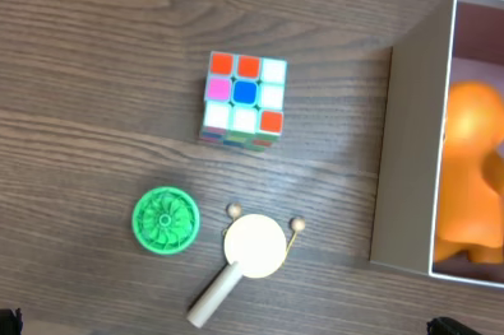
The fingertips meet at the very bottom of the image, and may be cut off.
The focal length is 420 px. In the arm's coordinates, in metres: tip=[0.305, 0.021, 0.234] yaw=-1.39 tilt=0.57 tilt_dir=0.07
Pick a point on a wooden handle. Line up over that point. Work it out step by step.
Wooden handle: pixel (227, 279)
Going straight down, the gripper lands at: (203, 258)
Gap right in the image ≈ 0.020 m
Gap up in the image ≈ -0.015 m
Image right, in the arm's axes = (cos(yaw), sin(yaw)) = (cos(-1.39), sin(-1.39)) = (0.180, -0.984)
Image up, in the arm's axes = (-sin(yaw), cos(yaw)) = (0.984, 0.180)
Move = gap right × image right + gap up × image up = 0.020 × (0.180, -0.984) + (-0.015) × (0.984, 0.180) = (-0.011, -0.022) m
Goal = tip + move = (0.305, 0.021) + (-0.011, -0.022) = (0.294, -0.001) m
Distance to move = √((-0.011)² + (-0.022)²) = 0.025 m
Lined up before moving (within 0.02 m)? 0.025 ≥ 0.02, so no
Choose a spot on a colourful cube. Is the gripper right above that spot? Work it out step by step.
Colourful cube: pixel (244, 94)
Going straight down, the gripper lands at: (203, 258)
Gap right in the image ≈ 0.027 m
Gap up in the image ≈ 0.118 m
Image right, in the arm's axes = (cos(yaw), sin(yaw)) = (cos(-1.39), sin(-1.39)) = (0.180, -0.984)
Image up, in the arm's axes = (-sin(yaw), cos(yaw)) = (0.984, 0.180)
Move = gap right × image right + gap up × image up = 0.027 × (0.180, -0.984) + 0.118 × (0.984, 0.180) = (0.121, -0.005) m
Goal = tip + move = (0.305, 0.021) + (0.121, -0.005) = (0.426, 0.016) m
Distance to move = √(0.121² + (-0.005)²) = 0.121 m
Lined up (within 0.02 m)? 0.121 ≥ 0.02, so no
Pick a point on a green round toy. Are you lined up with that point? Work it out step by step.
Green round toy: pixel (165, 213)
Going straight down, the gripper lands at: (203, 258)
Gap right in the image ≈ -0.029 m
Gap up in the image ≈ 0.036 m
Image right, in the arm's axes = (cos(yaw), sin(yaw)) = (cos(-1.39), sin(-1.39)) = (0.180, -0.984)
Image up, in the arm's axes = (-sin(yaw), cos(yaw)) = (0.984, 0.180)
Move = gap right × image right + gap up × image up = -0.029 × (0.180, -0.984) + 0.036 × (0.984, 0.180) = (0.030, 0.035) m
Goal = tip + move = (0.305, 0.021) + (0.030, 0.035) = (0.335, 0.056) m
Distance to move = √(0.030² + 0.035²) = 0.046 m
Lined up (within 0.02 m)? 0.046 ≥ 0.02, so no
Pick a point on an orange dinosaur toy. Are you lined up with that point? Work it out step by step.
Orange dinosaur toy: pixel (476, 182)
Going straight down, the gripper lands at: (203, 258)
Gap right in the image ≈ 0.191 m
Gap up in the image ≈ 0.058 m
Image right, in the arm's axes = (cos(yaw), sin(yaw)) = (cos(-1.39), sin(-1.39)) = (0.180, -0.984)
Image up, in the arm's axes = (-sin(yaw), cos(yaw)) = (0.984, 0.180)
Move = gap right × image right + gap up × image up = 0.191 × (0.180, -0.984) + 0.058 × (0.984, 0.180) = (0.091, -0.178) m
Goal = tip + move = (0.305, 0.021) + (0.091, -0.178) = (0.396, -0.157) m
Distance to move = √(0.091² + (-0.178)²) = 0.200 m
Lined up (within 0.02 m)? 0.200 ≥ 0.02, so no
